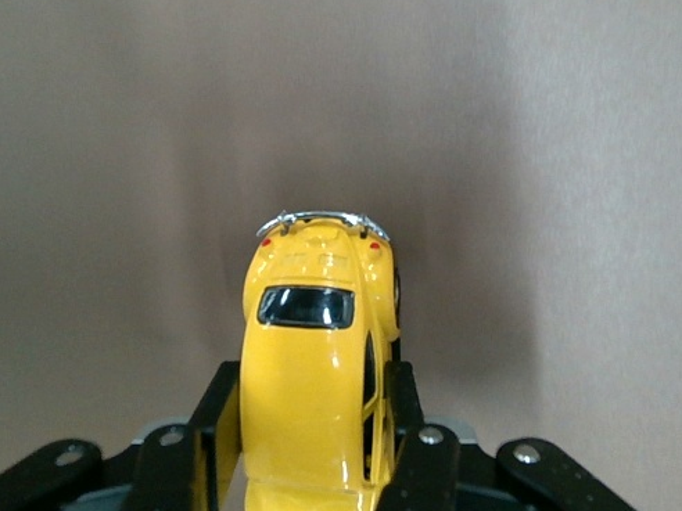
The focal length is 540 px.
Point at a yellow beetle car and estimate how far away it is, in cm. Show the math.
Pixel: (320, 298)
Edge pixels: (241, 362), (387, 362)
Size in the image = 387 - 241 = 146 px
Real size ≈ 3.7 cm
Distance = focal length × real size / size in the image = 540 × 3.7 / 146 = 13.7 cm
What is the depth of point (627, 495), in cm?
16.0
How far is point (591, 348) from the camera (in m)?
0.159
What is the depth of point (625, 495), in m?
0.160
